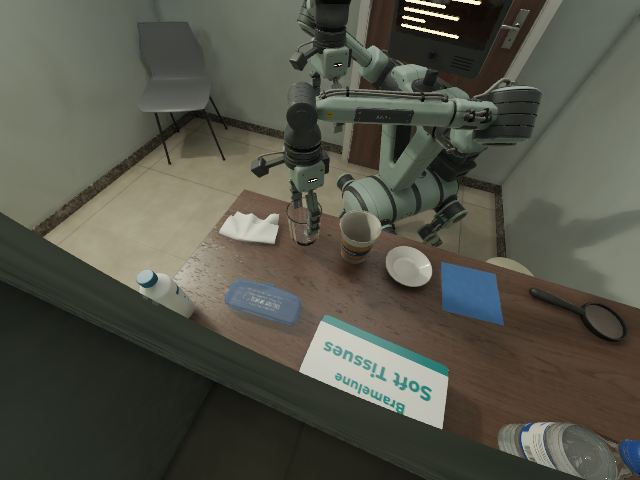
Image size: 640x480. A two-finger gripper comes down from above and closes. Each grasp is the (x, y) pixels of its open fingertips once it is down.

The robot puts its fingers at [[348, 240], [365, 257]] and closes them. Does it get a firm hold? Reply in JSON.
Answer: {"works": false, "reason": "slips"}

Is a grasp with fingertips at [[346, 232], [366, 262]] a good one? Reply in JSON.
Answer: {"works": false, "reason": "slips"}

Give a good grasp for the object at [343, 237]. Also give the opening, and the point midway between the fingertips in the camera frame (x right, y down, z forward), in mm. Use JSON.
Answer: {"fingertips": [[336, 242], [375, 251]], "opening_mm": 86, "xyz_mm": [79, 15, 560]}

